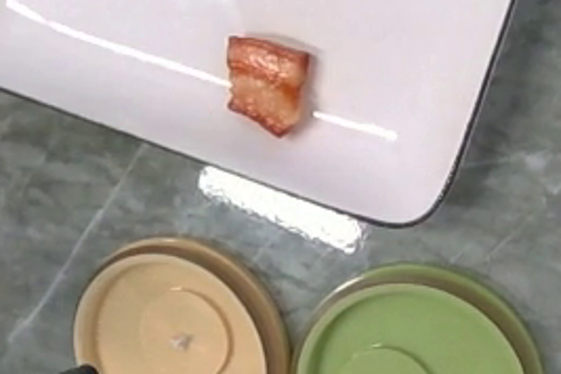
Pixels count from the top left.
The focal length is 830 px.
Would you mind estimating how wide the food located at (269, 74) is (centimetres)? Answer: 3.1 cm
